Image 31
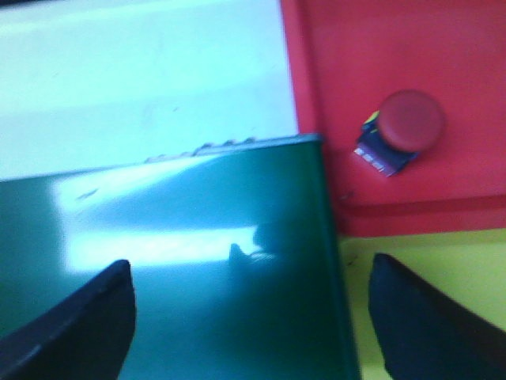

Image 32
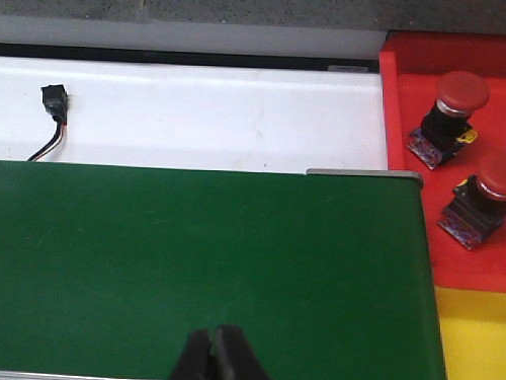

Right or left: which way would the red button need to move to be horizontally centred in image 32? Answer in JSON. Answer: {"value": "left"}
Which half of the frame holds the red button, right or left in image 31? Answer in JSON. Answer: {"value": "right"}
